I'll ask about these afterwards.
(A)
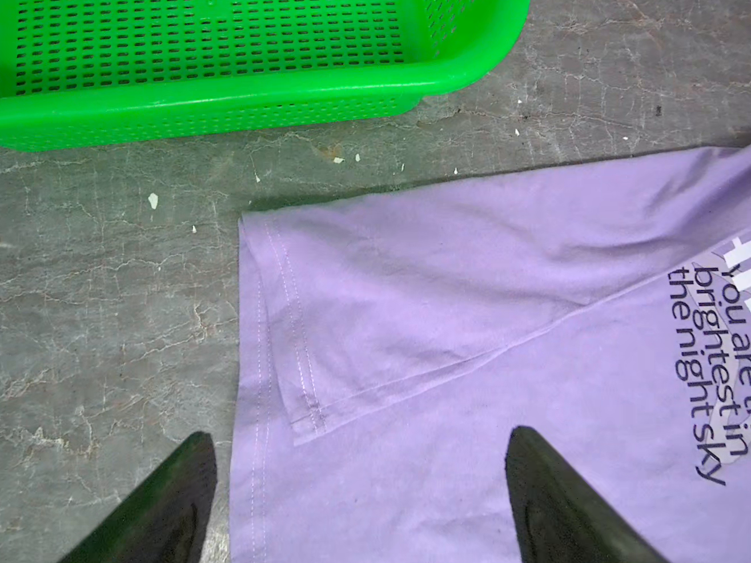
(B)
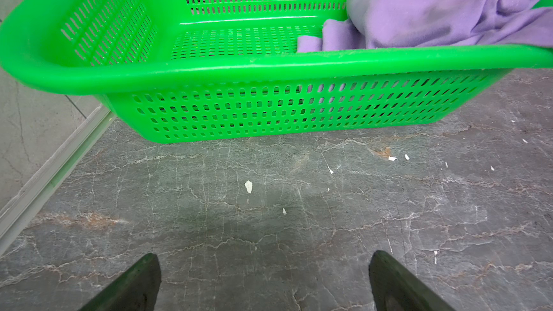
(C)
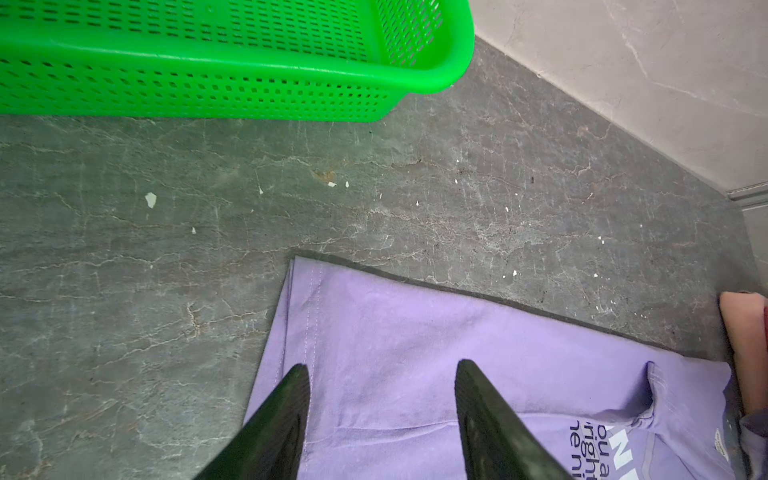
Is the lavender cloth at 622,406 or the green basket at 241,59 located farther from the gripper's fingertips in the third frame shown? lavender cloth
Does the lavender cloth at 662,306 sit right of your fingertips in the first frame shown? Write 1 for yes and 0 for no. 1
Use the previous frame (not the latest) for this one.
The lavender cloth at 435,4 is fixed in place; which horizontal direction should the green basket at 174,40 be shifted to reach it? right
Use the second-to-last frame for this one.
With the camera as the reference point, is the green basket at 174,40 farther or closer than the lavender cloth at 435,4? farther
